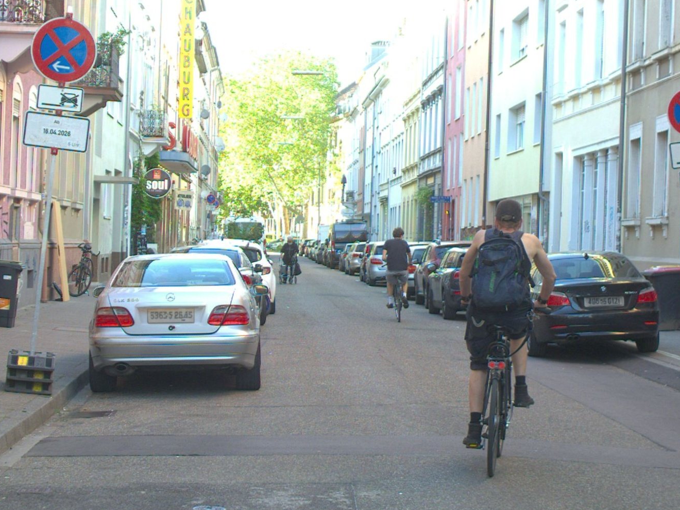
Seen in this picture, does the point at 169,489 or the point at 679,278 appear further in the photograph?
the point at 679,278

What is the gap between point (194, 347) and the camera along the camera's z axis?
55.3 ft

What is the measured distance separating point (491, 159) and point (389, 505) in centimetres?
5319

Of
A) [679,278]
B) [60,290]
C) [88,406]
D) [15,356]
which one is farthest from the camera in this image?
[60,290]

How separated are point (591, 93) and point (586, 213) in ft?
9.83

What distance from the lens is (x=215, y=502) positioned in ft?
33.4

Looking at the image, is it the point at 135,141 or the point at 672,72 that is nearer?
the point at 672,72

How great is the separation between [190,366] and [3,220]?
10705 millimetres

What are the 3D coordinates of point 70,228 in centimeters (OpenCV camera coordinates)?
(-540, -52, 3521)

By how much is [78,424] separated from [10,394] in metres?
1.01

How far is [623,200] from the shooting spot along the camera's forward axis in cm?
4008

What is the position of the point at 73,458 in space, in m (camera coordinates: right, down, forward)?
(-1.86, 1.42, 12.27)

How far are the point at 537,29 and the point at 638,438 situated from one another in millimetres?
41444

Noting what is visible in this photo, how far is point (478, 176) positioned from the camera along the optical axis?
66.6m

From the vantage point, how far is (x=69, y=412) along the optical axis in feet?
51.3

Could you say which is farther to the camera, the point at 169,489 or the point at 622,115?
the point at 622,115

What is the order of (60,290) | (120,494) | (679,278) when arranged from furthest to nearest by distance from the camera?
(60,290)
(679,278)
(120,494)

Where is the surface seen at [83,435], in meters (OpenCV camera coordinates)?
(-2.01, 1.41, 13.77)

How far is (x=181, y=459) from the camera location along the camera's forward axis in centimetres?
1230

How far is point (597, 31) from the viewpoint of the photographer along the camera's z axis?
4461cm

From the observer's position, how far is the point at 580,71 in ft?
154

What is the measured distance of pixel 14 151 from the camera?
27.8m

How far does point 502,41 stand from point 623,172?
67.3 ft
